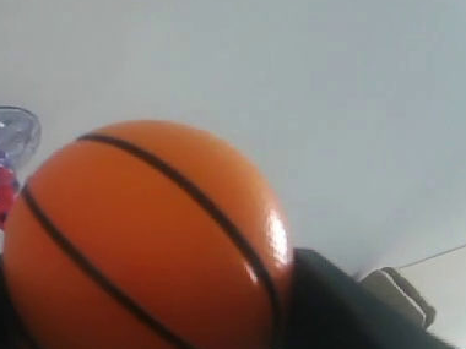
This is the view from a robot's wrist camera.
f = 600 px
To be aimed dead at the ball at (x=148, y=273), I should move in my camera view up.
